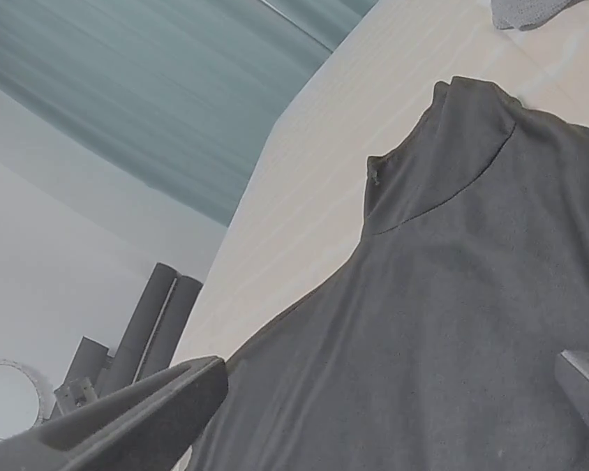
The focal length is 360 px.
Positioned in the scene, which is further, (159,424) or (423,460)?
(423,460)

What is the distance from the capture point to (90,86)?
189.4 centimetres

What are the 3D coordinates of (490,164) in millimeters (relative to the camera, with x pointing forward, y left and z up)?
(213, -129, 46)

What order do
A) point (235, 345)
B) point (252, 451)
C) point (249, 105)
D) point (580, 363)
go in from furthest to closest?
point (249, 105) > point (235, 345) > point (252, 451) > point (580, 363)

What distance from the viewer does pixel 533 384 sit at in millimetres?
127

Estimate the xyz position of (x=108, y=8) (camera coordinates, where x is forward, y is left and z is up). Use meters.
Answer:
(1.498, 0.957, 1.039)

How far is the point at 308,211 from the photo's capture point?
52.6cm

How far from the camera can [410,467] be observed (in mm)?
168

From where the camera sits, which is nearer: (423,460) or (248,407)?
(423,460)

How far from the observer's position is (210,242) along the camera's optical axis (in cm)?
260.2

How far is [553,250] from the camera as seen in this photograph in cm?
14.3

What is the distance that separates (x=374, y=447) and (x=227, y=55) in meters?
1.72

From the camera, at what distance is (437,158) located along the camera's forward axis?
0.853 ft

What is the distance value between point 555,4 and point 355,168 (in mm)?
290

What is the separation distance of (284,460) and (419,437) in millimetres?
149

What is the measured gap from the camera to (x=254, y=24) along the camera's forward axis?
1428 millimetres

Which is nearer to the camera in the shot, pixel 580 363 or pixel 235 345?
pixel 580 363

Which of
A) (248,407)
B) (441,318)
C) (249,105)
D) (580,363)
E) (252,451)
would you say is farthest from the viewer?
(249,105)

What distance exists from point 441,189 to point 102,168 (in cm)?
256.4

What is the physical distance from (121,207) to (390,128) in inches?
91.82

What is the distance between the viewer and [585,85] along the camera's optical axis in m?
0.17

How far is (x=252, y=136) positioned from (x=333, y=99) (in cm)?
124.4

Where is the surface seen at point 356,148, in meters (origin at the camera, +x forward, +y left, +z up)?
(0.476, -0.083, 0.118)
